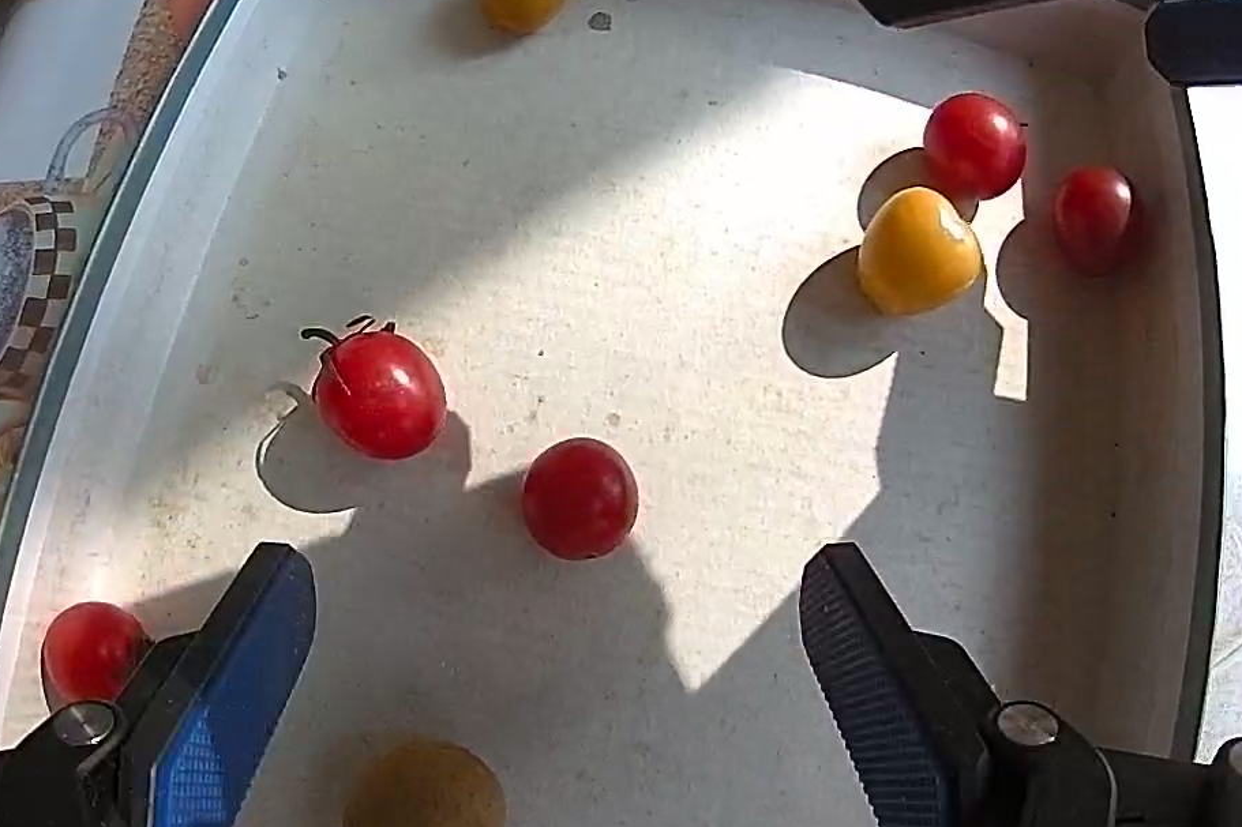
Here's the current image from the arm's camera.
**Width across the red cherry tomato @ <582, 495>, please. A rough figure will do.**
approximately 19mm

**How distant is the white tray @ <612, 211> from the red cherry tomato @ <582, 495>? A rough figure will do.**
approximately 64mm

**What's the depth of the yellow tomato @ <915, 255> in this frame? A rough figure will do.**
approximately 144mm

